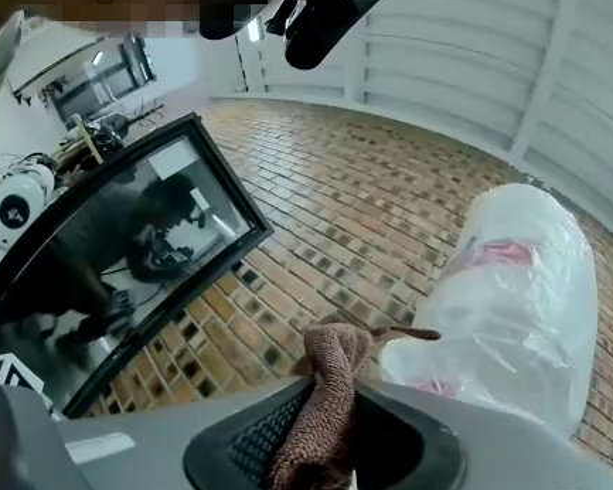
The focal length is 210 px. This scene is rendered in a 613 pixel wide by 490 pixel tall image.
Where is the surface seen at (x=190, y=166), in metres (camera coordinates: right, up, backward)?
(-0.293, 0.202, -0.507)

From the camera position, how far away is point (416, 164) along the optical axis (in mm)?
993

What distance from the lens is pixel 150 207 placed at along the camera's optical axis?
46.0 centimetres

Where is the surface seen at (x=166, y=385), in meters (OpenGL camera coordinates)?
(-0.398, -0.372, -0.464)

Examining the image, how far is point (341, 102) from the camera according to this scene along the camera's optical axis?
1.785m

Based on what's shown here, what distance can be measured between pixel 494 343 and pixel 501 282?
6.9cm

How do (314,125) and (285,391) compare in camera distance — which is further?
(314,125)

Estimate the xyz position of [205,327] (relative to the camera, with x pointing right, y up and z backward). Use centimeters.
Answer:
(-29.6, -23.3, -56.8)

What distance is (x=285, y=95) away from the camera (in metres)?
2.188

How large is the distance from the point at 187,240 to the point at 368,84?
7.395ft

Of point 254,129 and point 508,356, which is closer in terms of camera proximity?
point 508,356

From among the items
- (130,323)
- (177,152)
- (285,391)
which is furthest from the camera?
(177,152)

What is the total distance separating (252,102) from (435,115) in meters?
1.846

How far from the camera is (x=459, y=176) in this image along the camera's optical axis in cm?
91.2

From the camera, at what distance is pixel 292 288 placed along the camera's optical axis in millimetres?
618

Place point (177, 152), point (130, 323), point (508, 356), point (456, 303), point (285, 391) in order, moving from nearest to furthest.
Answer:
point (285, 391) → point (508, 356) → point (456, 303) → point (130, 323) → point (177, 152)

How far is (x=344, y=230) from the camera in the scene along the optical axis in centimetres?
74.3

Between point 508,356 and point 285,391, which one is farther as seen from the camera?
point 508,356

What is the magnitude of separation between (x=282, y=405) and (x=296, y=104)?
2304 millimetres

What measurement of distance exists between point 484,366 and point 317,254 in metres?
0.575

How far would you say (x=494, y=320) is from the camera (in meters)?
0.149

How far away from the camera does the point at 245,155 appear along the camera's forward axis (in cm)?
125.3

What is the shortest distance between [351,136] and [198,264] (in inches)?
46.16
